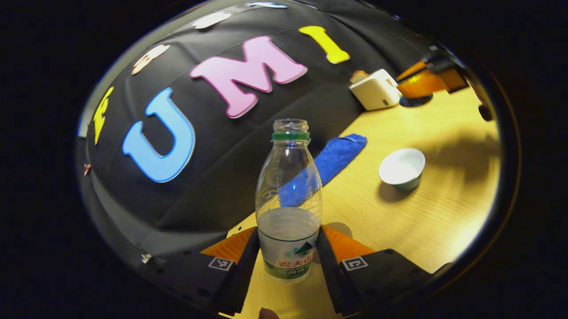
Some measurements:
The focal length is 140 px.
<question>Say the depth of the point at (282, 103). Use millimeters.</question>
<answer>476mm.</answer>
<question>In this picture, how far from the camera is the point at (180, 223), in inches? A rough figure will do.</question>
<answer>19in.</answer>
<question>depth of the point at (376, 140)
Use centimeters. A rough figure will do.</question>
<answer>39cm.</answer>
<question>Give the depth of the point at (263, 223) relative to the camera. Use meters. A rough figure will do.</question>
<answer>0.11m.</answer>
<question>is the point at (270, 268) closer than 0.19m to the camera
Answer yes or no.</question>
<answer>Yes.</answer>
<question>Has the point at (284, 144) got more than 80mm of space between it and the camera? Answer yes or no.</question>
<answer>Yes.</answer>
